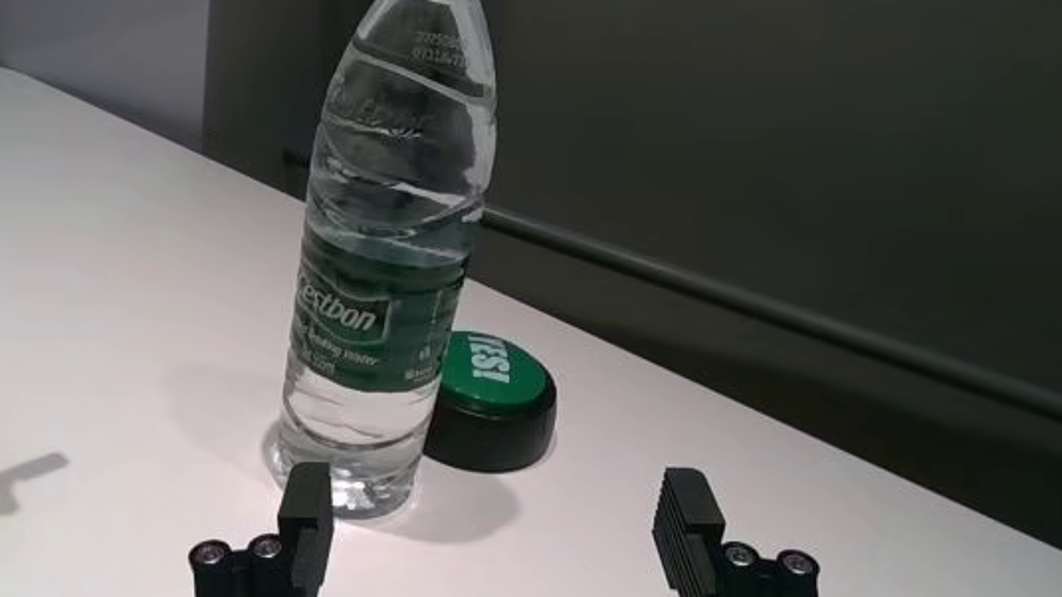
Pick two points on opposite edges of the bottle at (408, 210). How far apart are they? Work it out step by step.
Physical span: about 5.9 cm
Edge pixels: (306, 191), (477, 223)
Span in the image = sqrt((477 - 306)^2 + (223 - 191)^2) = 174 px
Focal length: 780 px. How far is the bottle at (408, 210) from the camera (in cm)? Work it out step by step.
Distance from the camera = focal length * physical span / span in the image = 780 * 5.9 / 174 = 26.4 cm
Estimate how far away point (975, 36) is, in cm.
74.1
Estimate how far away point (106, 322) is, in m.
0.413
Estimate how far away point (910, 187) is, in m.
0.819
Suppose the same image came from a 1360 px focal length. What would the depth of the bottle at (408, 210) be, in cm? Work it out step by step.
Distance from the camera = focal length * physical span / span in the image = 1360 * 5.9 / 174 = 46.1 cm
